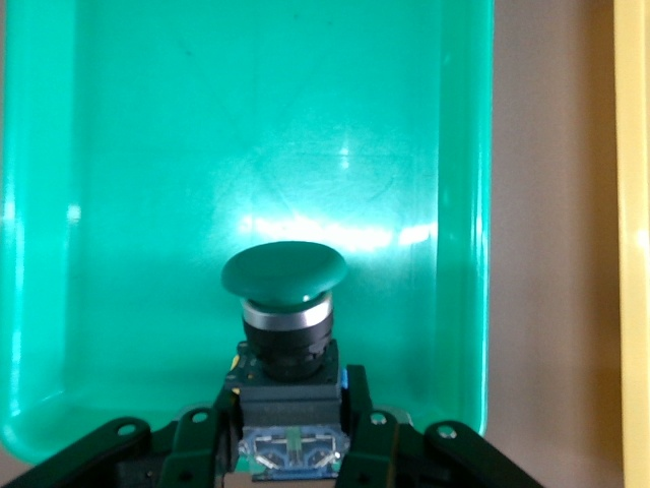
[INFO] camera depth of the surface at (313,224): 22.4 cm
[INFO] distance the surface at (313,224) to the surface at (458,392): 12.0 cm
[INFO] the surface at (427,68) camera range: 22.4 cm
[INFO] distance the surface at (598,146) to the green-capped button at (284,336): 21.3 cm
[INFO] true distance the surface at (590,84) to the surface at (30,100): 31.1 cm
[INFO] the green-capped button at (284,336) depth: 12.0 cm
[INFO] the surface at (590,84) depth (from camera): 22.3 cm
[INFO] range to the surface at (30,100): 21.0 cm
